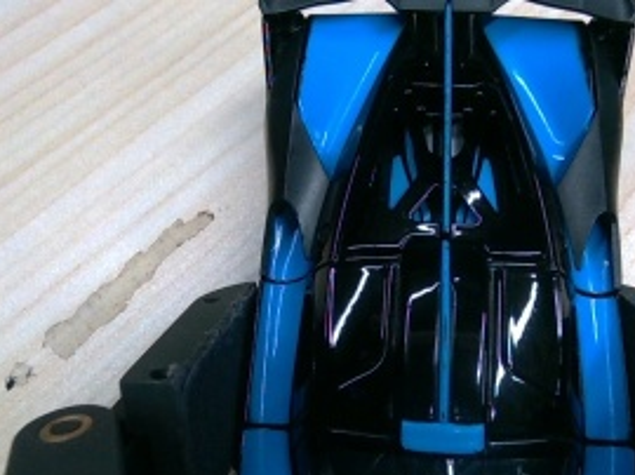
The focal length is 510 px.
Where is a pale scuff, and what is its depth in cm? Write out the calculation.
Position in the image: (128, 288)
Edge pixels: (51, 350), (208, 211)
Apparent size = √((208 − 51)² + (350 − 211)²) = 210 px
Real size ≈ 4.6 cm
Depth = focal length × real size ÷ apparent size = 510 × 4.6 ÷ 210 = 11.2 cm
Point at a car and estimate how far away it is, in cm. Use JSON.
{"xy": [445, 283], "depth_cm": 6.9}
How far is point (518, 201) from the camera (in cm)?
7.4
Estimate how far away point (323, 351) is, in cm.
7.2
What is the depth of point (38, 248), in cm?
11.9
